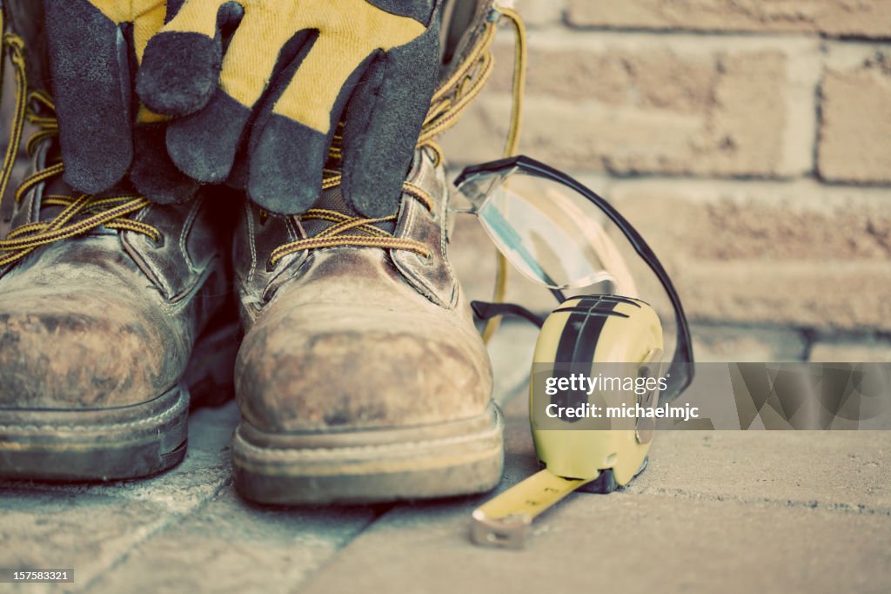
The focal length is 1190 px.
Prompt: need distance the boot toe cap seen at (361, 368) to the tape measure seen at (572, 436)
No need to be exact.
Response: Approximately 10 cm

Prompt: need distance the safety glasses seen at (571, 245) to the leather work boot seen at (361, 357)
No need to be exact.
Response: Approximately 20 cm

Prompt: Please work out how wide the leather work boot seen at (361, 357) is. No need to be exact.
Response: Approximately 13 cm

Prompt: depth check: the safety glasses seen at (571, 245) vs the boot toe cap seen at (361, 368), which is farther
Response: The safety glasses

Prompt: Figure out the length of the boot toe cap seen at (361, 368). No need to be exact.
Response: Approximately 10 cm

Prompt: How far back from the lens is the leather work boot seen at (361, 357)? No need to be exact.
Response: Approximately 48 cm

